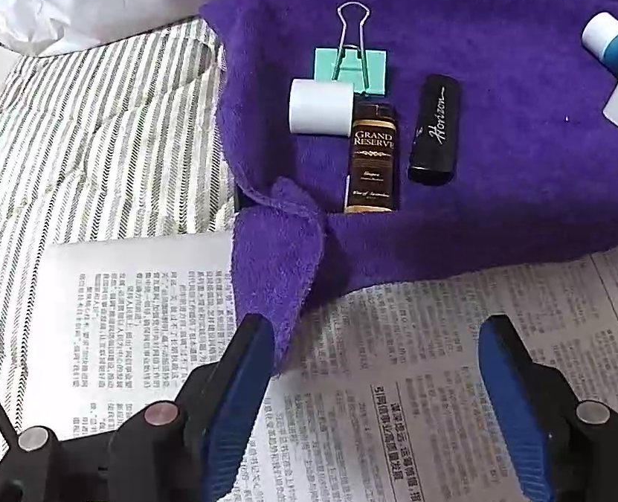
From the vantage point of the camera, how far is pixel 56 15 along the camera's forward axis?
0.839 feet

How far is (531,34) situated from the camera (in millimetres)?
288

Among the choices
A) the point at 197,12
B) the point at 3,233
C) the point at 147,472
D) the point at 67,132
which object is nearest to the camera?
the point at 147,472

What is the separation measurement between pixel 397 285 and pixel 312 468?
0.086m

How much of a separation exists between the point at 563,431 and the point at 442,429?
3.99 inches

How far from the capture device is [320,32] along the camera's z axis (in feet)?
0.912

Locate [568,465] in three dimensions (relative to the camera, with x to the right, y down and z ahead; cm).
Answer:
(4.3, 3.9, 6.4)

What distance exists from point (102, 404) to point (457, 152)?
0.688ft

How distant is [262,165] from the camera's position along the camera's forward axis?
19.0 centimetres

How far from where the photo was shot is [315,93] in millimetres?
215

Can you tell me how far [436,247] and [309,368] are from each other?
7.0cm

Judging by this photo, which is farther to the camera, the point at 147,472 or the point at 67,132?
the point at 67,132

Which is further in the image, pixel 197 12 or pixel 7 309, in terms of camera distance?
pixel 197 12

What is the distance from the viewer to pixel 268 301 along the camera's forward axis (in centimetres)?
16.2

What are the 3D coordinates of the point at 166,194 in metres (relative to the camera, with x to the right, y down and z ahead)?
(-0.073, -0.027, 0.224)

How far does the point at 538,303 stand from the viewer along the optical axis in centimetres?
18.8

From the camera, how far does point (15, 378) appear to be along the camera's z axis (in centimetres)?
17.2

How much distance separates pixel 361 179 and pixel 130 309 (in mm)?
119

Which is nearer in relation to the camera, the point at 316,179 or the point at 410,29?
the point at 316,179

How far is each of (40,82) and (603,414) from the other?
0.361 meters

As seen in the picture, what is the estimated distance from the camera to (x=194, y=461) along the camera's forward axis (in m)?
0.074

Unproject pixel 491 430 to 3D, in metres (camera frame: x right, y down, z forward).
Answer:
(0.069, 0.073, 0.160)

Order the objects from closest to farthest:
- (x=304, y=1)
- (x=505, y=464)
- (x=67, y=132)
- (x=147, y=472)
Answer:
(x=147, y=472)
(x=505, y=464)
(x=67, y=132)
(x=304, y=1)
